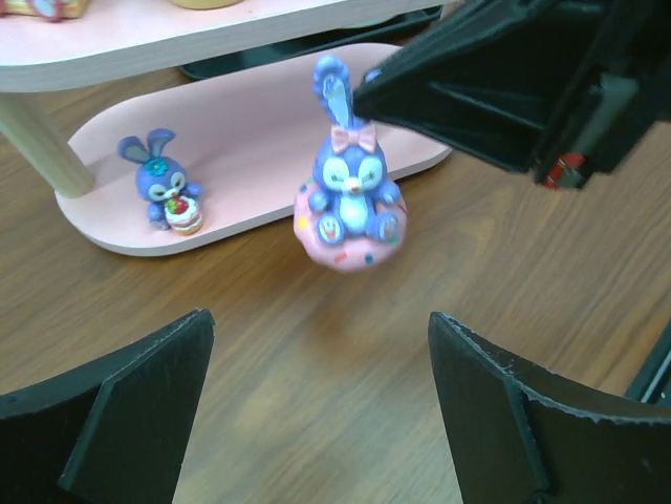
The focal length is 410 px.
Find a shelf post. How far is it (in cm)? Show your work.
Pixel: (26, 125)
Endpoints: (24, 156), (57, 132)
Size in pixels = sqrt((57 - 24)^2 + (156 - 132)^2) = 41 px
True size ≈ 2.9 cm
Distance from the camera = focal length * true size / size in pixels = 410 * 2.9 / 41 = 29.0 cm
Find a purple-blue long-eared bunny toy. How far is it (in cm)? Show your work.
Pixel: (161, 181)
Endpoints: (136, 188), (182, 166)
Size in pixels = sqrt((182 - 136)^2 + (188 - 166)^2) = 51 px
True size ≈ 3.5 cm
Distance from the camera = focal length * true size / size in pixels = 410 * 3.5 / 51 = 28.1 cm
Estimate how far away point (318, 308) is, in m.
0.334
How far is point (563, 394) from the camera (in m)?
0.076
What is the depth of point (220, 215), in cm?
33.9
